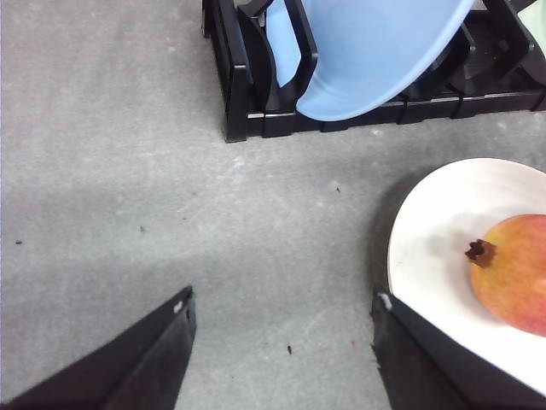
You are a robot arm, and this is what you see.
How far off is the plate at (444,222) from whoever took this picture? A rough figure will do. -> About 31 cm.
Tell me the distance from the camera to the pomegranate at (516,273). A rough figure will do. -> About 23 cm.
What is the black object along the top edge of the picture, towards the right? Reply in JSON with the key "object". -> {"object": "dish rack"}
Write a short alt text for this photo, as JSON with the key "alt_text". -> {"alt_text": "A gripper above a grey surface, with a pomegranate on a white plate and a light blue plate in a black rack"}
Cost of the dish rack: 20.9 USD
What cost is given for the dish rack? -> 20.9 USD
Judging by depth only, is the spot at (216,367) nearer to the viewer than the spot at (235,155)? (Y/N) -> Y.
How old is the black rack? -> Can't tell from the photo
